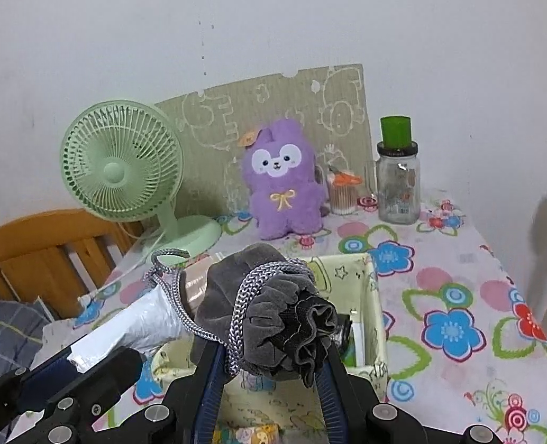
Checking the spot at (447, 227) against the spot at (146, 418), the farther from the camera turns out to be the spot at (447, 227).
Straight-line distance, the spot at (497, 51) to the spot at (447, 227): 41cm.
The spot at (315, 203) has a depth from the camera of 58cm.
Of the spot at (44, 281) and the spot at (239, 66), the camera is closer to the spot at (239, 66).
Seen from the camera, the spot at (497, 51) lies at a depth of 49cm.
